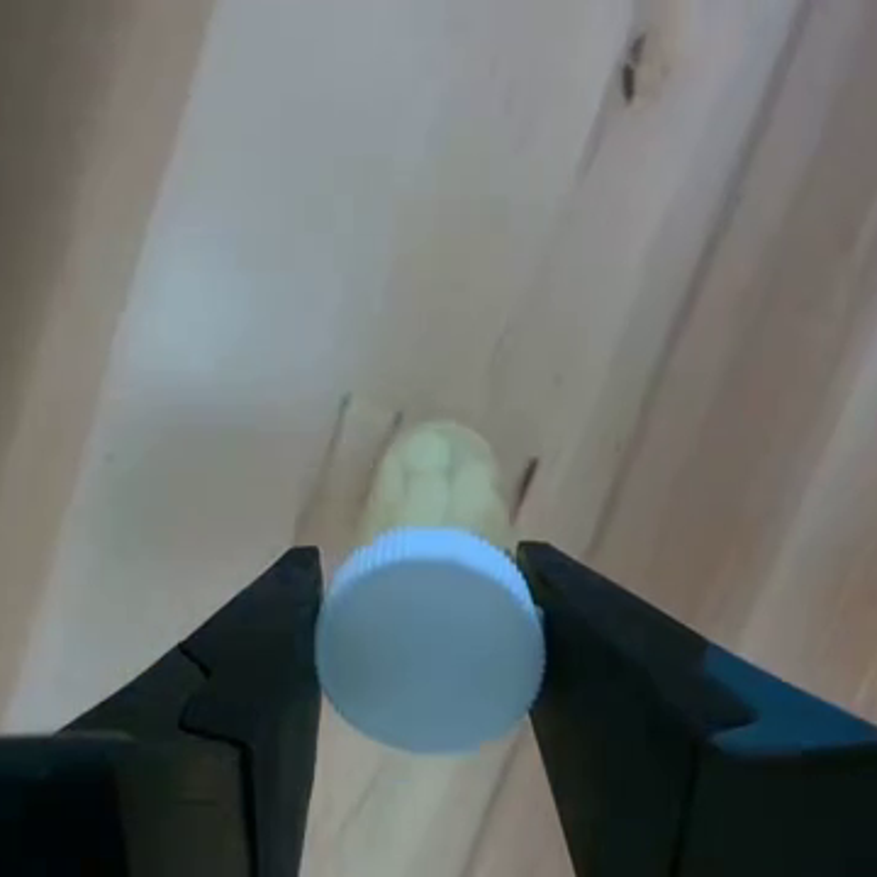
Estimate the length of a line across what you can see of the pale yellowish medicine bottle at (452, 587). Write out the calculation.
Actual span ≈ 2.1 cm
Opposite edges: (330, 587), (527, 587)
Span in pixels = 527 - 330 = 197 px
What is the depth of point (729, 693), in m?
0.06
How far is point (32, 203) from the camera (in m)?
0.14
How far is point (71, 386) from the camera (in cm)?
14.9
